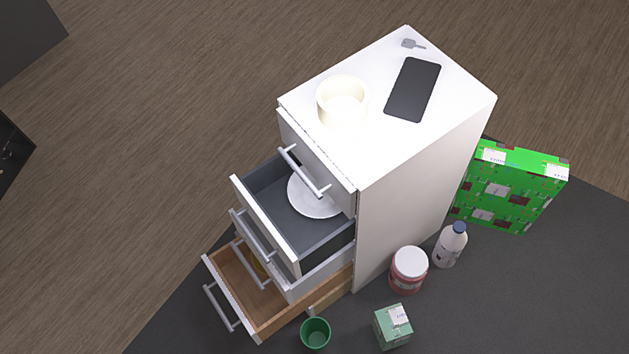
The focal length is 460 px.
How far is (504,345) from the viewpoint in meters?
1.163

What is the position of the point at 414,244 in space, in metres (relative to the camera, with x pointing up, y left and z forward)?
(-0.184, -0.274, 1.267)

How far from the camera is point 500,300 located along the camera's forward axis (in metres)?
1.219

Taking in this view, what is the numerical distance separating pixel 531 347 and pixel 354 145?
763mm

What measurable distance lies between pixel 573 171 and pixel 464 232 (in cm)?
145.2

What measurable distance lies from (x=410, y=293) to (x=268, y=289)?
37.8 cm

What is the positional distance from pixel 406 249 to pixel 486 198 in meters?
0.259

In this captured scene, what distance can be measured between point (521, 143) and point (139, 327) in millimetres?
2023

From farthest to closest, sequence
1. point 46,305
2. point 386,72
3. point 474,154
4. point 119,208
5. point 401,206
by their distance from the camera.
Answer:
point 119,208 → point 46,305 → point 474,154 → point 401,206 → point 386,72

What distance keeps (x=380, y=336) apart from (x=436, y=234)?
35.2 centimetres

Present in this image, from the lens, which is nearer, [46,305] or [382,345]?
[382,345]

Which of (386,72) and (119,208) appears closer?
(386,72)

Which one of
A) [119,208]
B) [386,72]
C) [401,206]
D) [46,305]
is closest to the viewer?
[386,72]

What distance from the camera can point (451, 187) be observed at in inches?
42.56

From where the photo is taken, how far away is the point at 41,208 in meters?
2.310

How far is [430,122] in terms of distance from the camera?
81.6cm

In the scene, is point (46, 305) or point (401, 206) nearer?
point (401, 206)

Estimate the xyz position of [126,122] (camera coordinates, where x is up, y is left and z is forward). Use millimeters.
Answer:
(302, 1047, 2565)

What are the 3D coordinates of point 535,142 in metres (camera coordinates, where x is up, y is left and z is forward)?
(0.177, -1.131, 2.359)

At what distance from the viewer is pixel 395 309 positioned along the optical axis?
43.30 inches

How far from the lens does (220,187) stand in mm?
2318

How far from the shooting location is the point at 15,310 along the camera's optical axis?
205.1cm

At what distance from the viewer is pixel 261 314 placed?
3.642 feet
